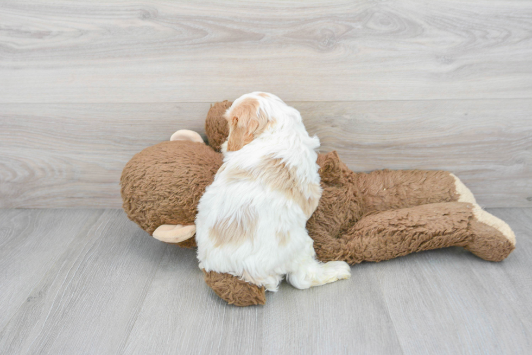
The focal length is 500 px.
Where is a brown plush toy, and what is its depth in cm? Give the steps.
Pixel: (337, 212)
Opposite edges: (120, 182), (511, 231)
Size in pixels = √((511 − 120)² + (231 − 182)²) = 394 px
True size ≈ 56.0 cm
Depth = focal length × true size ÷ size in pixels = 500 × 56.0 ÷ 394 = 71.1 cm
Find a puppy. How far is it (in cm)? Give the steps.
Pixel: (264, 199)
Opposite edges: (260, 92), (267, 289)
Size in pixels = √((267 − 260)² + (289 − 92)²) = 197 px
True size ≈ 25.1 cm
Depth = focal length × true size ÷ size in pixels = 500 × 25.1 ÷ 197 = 63.7 cm
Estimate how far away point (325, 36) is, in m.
0.730
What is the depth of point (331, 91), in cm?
76.0
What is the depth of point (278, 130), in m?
0.632
